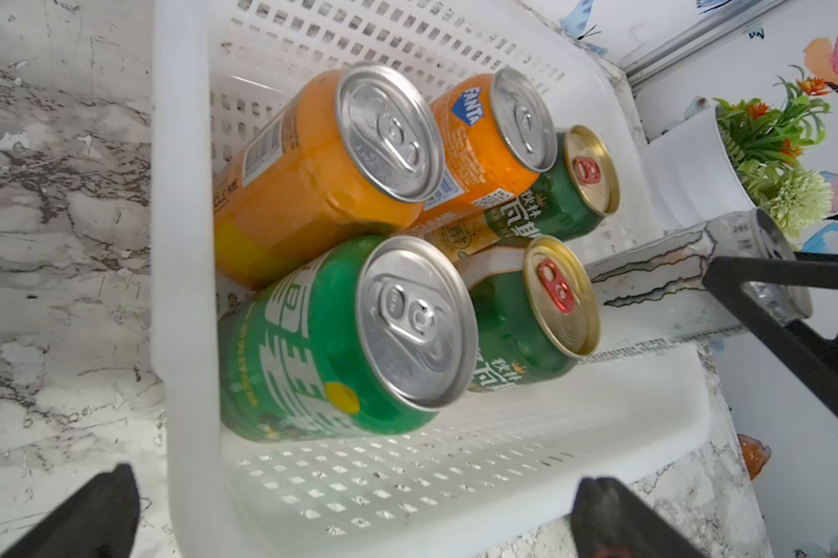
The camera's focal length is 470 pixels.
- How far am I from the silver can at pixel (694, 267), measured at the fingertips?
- 21.0 centimetres
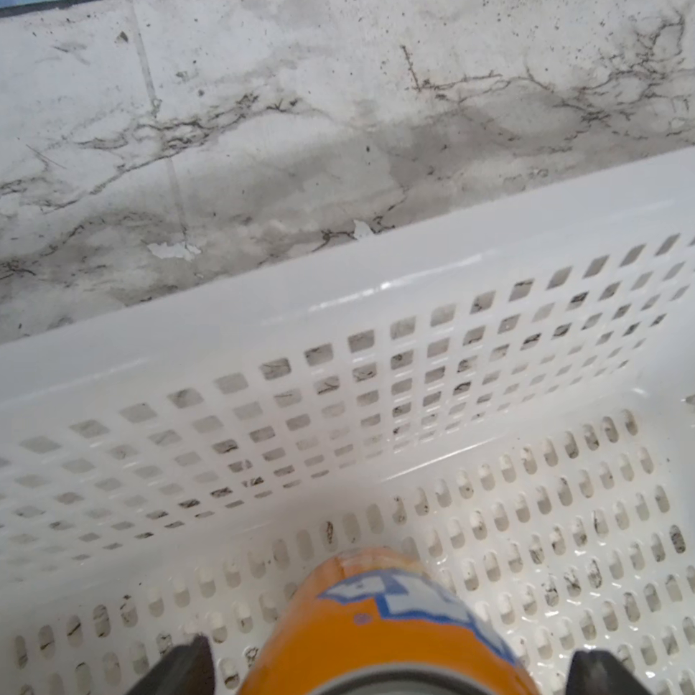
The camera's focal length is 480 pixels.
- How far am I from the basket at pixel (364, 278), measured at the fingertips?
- 7.5 centimetres
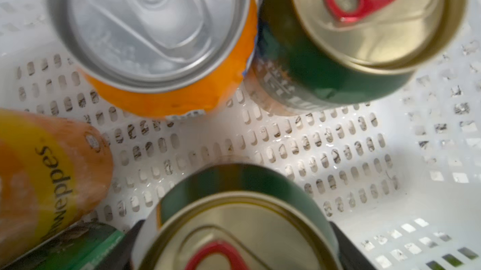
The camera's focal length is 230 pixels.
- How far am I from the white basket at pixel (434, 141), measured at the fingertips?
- 15.3 centimetres
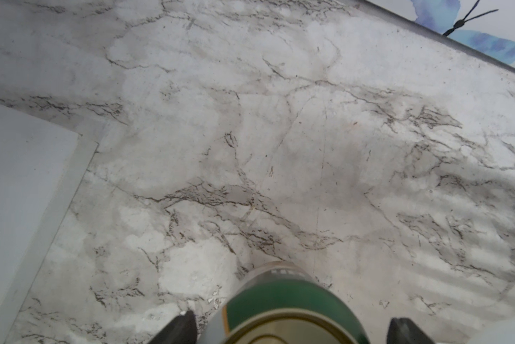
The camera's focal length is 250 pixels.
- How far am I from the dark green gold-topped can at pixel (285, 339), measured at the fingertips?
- 2.6 centimetres
